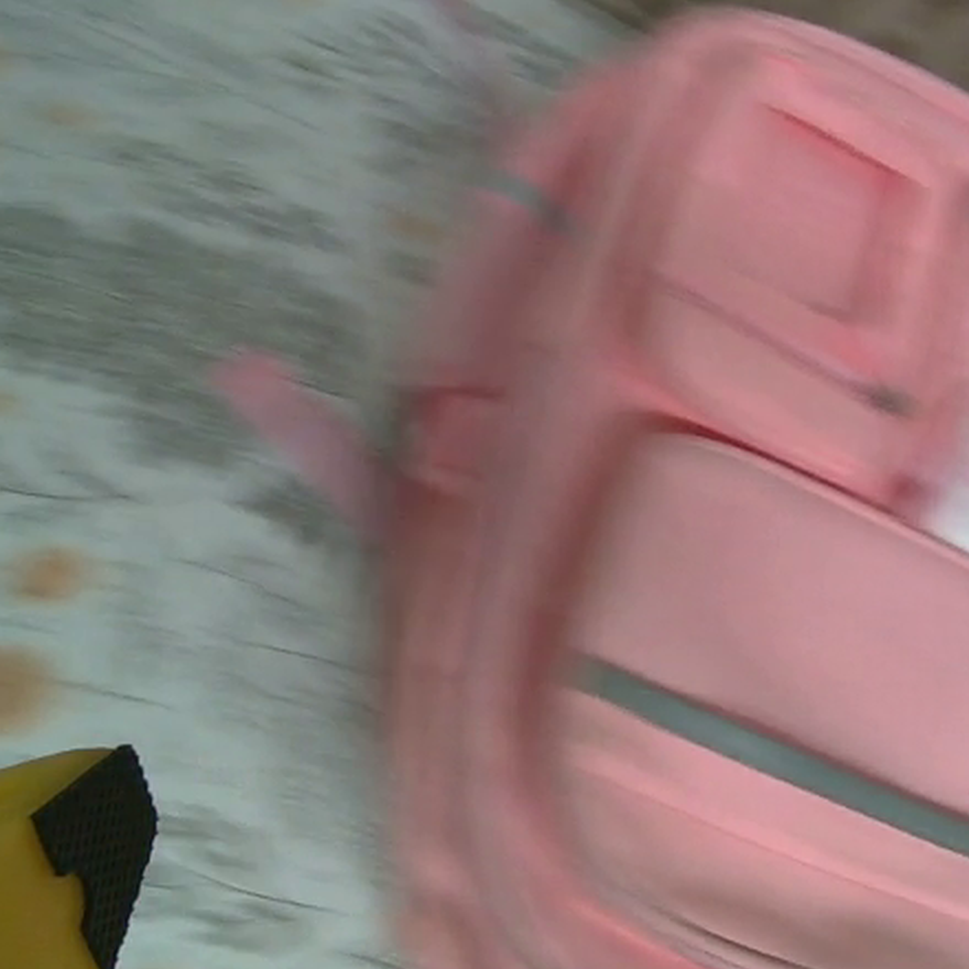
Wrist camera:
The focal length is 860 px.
Along where the gripper points, the separation between its tips and the backpack at (833, 602) is one hundred sixty-three millimetres.
The arm's lateral step to align the jaws with the backpack at (833, 602) is eighty-eight millimetres right.
